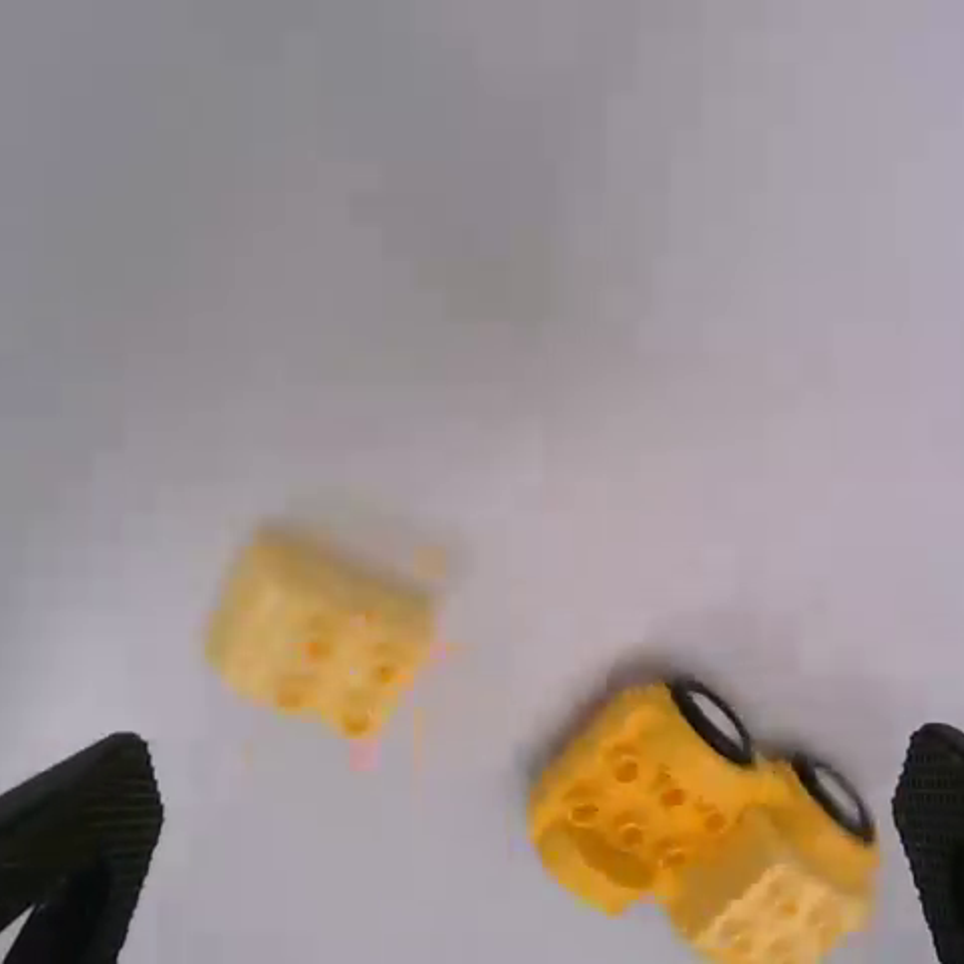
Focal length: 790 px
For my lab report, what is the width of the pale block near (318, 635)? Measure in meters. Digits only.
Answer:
0.048
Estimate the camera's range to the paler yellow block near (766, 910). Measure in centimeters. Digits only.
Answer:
18.7
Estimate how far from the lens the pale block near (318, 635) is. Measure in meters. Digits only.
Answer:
0.164
